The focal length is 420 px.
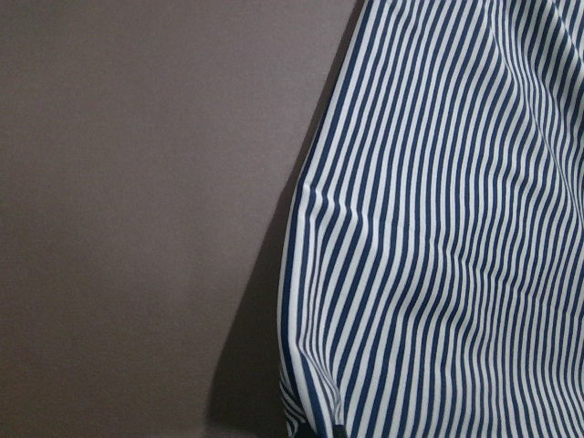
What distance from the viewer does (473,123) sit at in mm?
243

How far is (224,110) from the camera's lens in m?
0.183

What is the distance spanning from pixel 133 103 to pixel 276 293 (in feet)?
0.314

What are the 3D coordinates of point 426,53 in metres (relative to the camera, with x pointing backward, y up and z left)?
(-0.237, 0.094, -0.075)

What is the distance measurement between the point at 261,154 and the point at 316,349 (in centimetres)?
8.5

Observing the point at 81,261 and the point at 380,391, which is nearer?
the point at 81,261

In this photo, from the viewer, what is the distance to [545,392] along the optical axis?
0.228 meters

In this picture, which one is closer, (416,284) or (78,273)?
(78,273)

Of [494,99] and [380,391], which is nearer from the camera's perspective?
[380,391]

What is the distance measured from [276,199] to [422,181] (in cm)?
8.1

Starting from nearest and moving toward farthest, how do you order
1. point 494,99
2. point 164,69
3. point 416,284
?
point 164,69 < point 416,284 < point 494,99

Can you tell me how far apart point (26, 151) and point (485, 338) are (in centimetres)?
22.1

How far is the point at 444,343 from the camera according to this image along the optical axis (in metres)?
0.204

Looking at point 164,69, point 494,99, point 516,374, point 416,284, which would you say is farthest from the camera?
point 494,99

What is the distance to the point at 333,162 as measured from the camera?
0.648 feet

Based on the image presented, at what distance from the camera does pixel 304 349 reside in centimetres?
15.6

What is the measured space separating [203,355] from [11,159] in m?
0.098

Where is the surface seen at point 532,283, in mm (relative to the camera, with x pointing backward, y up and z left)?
(-238, -35, -135)

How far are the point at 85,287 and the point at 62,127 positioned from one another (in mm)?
59

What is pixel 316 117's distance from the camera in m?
0.201

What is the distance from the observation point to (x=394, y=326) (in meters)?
0.192

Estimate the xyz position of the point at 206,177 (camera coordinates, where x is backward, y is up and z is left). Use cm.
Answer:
(-17.5, 1.8, 3.5)

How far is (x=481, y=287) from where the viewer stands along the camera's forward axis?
21.9 cm
